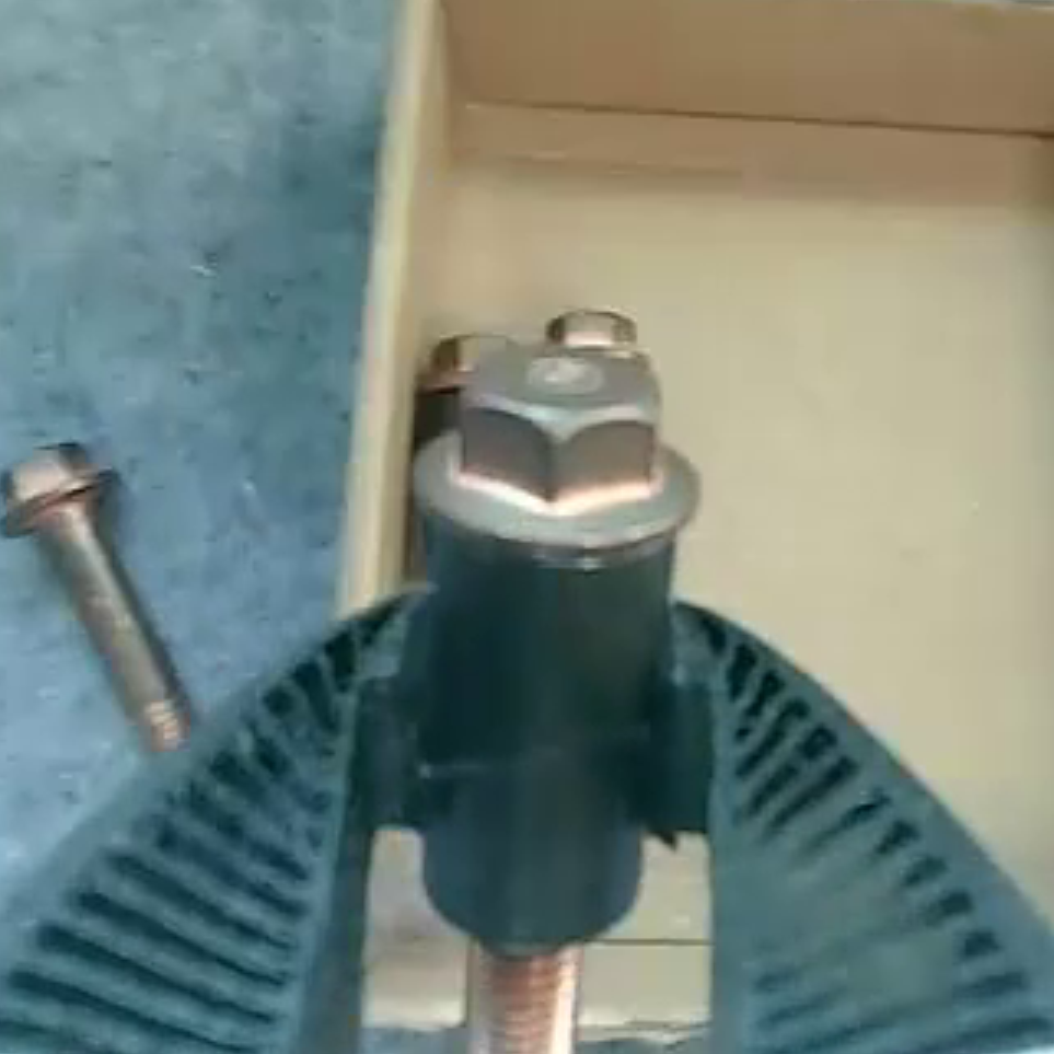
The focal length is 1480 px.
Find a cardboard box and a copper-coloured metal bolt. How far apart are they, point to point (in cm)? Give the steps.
Cardboard box: at (989, 277), depth ≈ 28.0 cm
Copper-coloured metal bolt: at (54, 487), depth ≈ 23.9 cm
Difference across the image ≈ 16.5 cm
Depth difference = 28.0 - 23.9 = 4.1 cm
Total distance = √(difference across the image² + depth difference²) = √(16.5² + 4.1²) = 17.0 cm
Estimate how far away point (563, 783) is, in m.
0.110
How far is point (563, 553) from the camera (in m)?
0.101
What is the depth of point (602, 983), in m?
0.204
